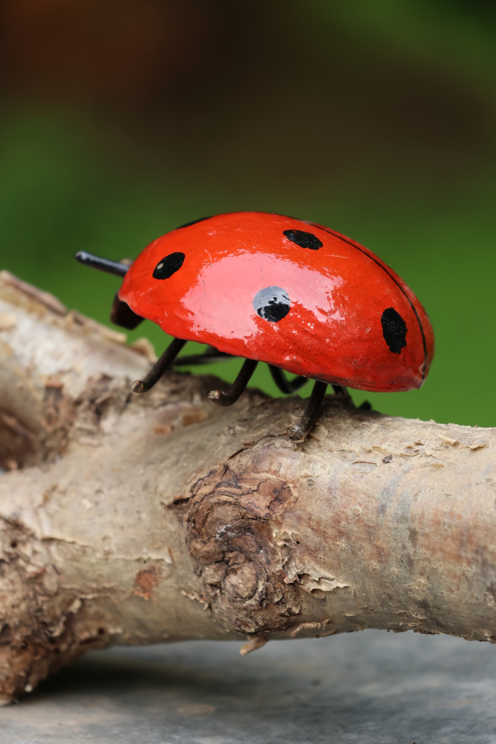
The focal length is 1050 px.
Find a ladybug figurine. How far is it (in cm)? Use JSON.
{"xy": [277, 307], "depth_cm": 16.7}
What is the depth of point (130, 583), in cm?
19.7
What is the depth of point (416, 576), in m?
0.161
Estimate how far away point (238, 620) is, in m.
0.180
